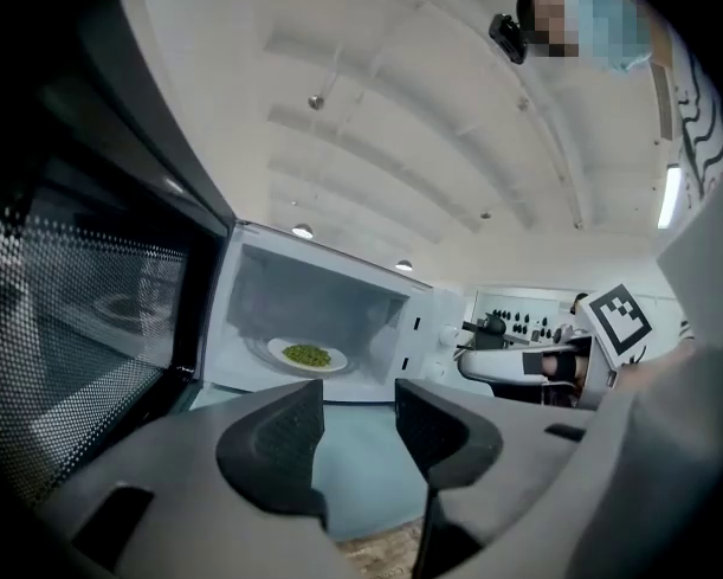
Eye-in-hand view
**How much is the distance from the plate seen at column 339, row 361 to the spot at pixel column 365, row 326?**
12.5 cm.

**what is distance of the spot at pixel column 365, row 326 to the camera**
44.1 cm.

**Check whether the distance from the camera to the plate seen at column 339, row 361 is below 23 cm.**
No.

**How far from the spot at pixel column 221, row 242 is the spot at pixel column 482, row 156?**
355.6 cm.

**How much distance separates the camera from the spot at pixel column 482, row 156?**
215.9 cm.

